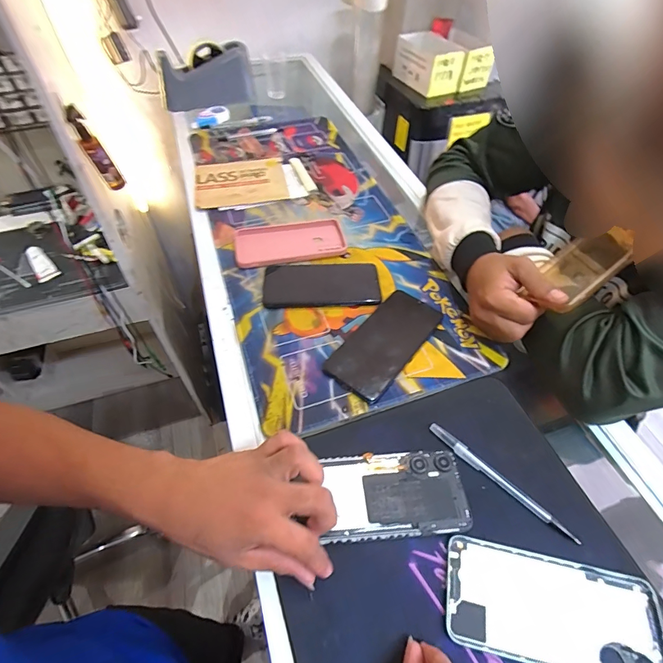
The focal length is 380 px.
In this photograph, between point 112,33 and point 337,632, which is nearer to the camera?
point 337,632

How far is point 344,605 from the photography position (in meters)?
0.31

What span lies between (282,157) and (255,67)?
1.504ft

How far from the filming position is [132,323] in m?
0.97

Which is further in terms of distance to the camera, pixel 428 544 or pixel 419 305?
pixel 419 305

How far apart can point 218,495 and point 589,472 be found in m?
1.15

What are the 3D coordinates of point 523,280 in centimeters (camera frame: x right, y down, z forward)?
(21.1, -5.6, 41.8)

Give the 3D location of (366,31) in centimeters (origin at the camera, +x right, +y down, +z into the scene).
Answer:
(9.0, -77.8, 99.0)

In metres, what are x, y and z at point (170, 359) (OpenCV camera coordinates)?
(-0.470, 0.081, 1.113)

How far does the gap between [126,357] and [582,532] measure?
1.60 meters

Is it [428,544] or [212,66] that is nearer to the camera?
[428,544]

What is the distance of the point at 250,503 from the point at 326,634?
12.3 cm

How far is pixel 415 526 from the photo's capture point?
341mm

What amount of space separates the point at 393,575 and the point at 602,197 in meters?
0.46

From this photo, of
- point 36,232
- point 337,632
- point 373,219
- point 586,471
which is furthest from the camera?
point 586,471

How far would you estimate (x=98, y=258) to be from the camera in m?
0.93

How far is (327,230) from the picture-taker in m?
0.60

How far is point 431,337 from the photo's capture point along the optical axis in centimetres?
47.4

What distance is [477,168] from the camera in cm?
54.8

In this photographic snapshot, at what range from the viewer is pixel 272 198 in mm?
652

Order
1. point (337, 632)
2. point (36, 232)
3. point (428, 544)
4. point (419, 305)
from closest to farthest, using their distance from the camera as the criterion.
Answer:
point (337, 632)
point (428, 544)
point (419, 305)
point (36, 232)

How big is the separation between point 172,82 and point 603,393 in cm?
95.3

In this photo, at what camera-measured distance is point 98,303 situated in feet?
2.91
